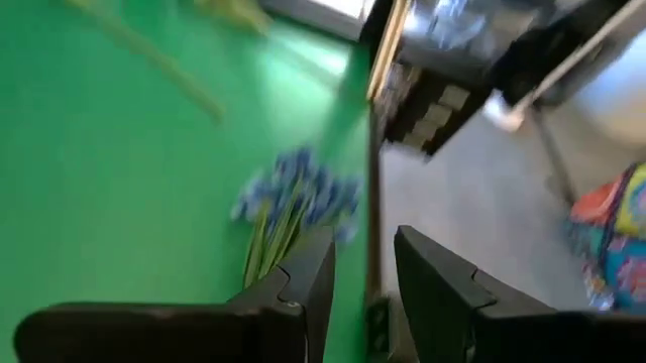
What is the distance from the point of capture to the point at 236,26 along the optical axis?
463 millimetres

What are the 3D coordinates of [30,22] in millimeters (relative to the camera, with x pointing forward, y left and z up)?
(344, 313, 172)

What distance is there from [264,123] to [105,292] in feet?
0.753

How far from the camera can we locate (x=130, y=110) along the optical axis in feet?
1.078

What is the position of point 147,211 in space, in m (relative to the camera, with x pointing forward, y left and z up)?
(0.280, 0.153, -0.023)

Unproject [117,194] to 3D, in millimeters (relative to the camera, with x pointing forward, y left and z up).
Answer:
(278, 179, -8)

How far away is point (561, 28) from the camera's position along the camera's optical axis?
479 millimetres

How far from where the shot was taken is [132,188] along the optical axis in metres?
0.286

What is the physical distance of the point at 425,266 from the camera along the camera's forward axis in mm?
77

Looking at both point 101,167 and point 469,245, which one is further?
point 469,245

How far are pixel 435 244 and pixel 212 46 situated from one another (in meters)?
0.427

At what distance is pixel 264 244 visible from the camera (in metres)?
0.287

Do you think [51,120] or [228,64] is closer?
[51,120]

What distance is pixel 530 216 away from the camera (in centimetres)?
197.0

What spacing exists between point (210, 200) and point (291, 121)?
0.148 m

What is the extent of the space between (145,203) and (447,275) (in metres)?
0.280

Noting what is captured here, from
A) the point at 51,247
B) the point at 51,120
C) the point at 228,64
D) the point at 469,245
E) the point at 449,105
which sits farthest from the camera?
the point at 469,245

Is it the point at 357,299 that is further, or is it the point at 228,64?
the point at 228,64

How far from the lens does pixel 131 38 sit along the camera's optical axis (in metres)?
0.381

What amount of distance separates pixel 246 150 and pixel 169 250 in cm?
13.2

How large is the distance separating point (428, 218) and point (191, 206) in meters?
1.529

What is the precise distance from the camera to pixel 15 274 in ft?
0.733

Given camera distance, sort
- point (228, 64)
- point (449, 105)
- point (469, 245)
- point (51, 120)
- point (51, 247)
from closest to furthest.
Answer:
point (51, 247) < point (51, 120) < point (228, 64) < point (449, 105) < point (469, 245)
